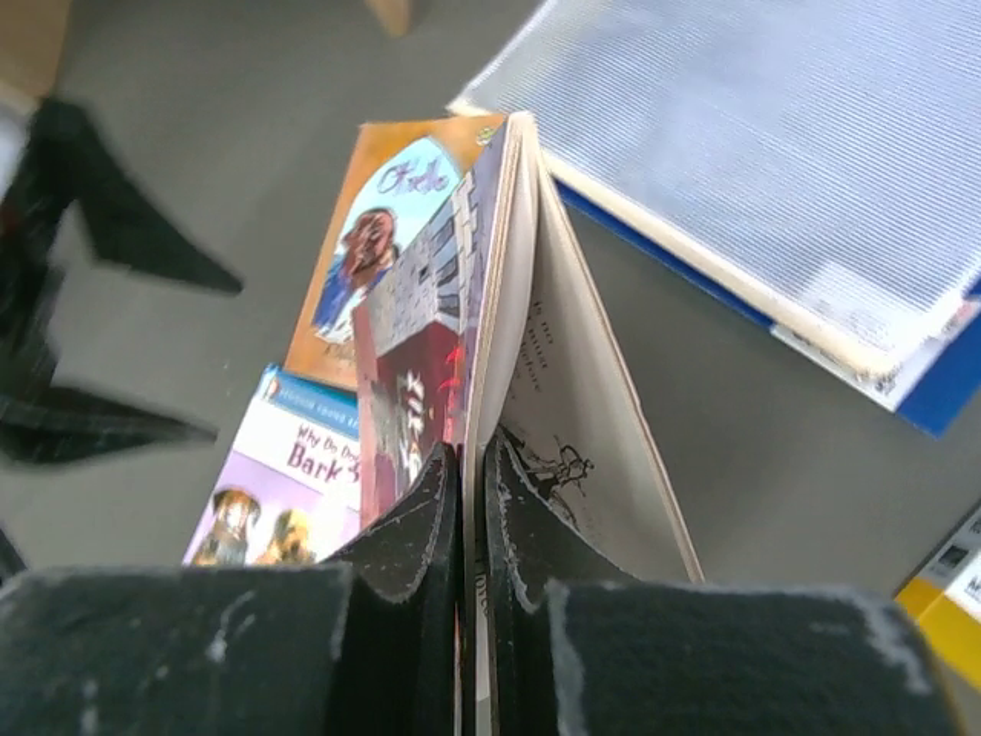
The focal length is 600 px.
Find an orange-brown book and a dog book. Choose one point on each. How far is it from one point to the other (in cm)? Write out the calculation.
Orange-brown book: pixel (406, 167), depth: about 42.7 cm
Dog book: pixel (284, 502), depth: about 40.5 cm
Gap across the image: about 24.7 cm
Depth gap = 42.7 - 40.5 = 2.2 cm
Total distance = sqrt(gap across the image^2 + depth gap^2) = sqrt(24.7^2 + 2.2^2) = 24.8 cm
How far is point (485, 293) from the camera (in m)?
0.126
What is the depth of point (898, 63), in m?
0.342
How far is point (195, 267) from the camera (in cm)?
32.3
